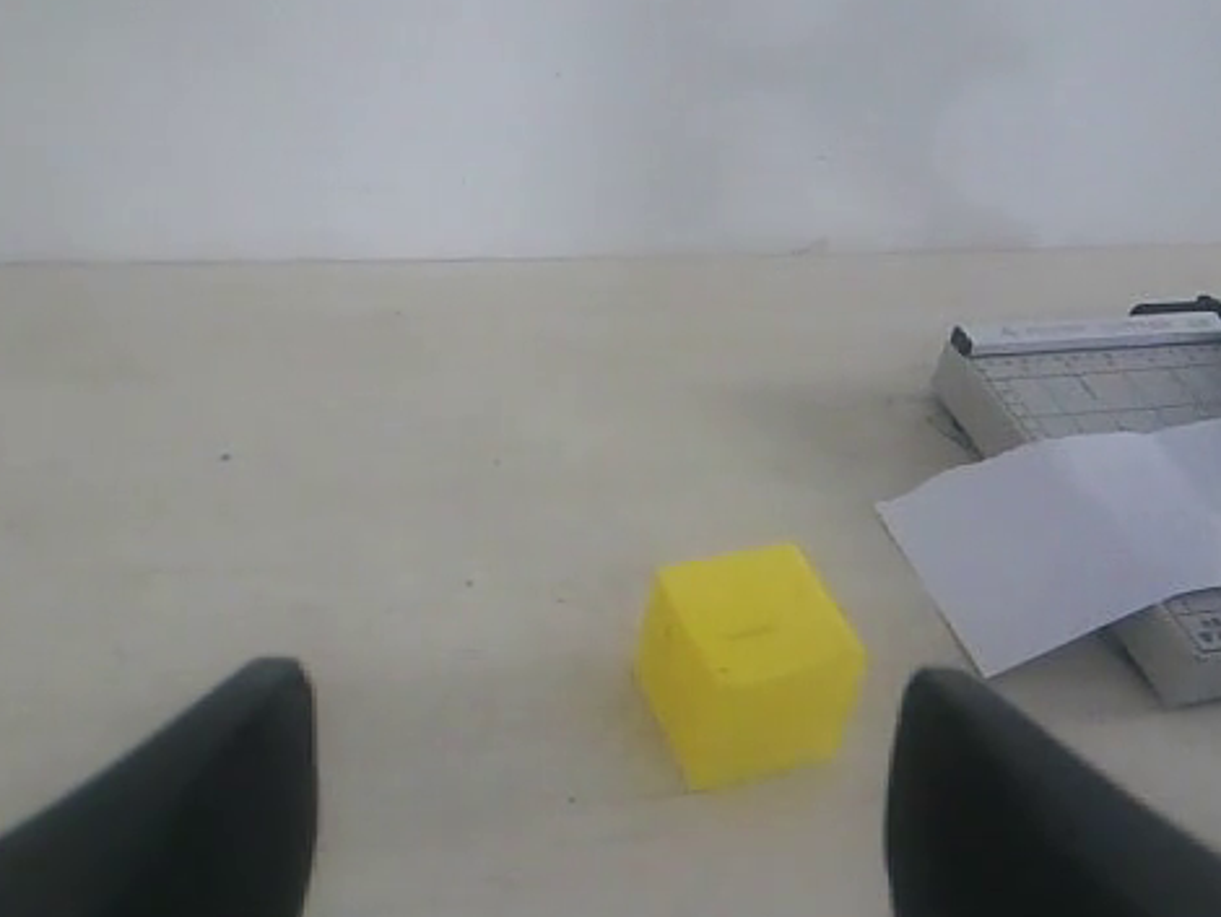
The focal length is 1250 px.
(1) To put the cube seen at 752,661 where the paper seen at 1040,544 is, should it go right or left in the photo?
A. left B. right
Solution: B.
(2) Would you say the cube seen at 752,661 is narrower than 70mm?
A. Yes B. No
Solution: B.
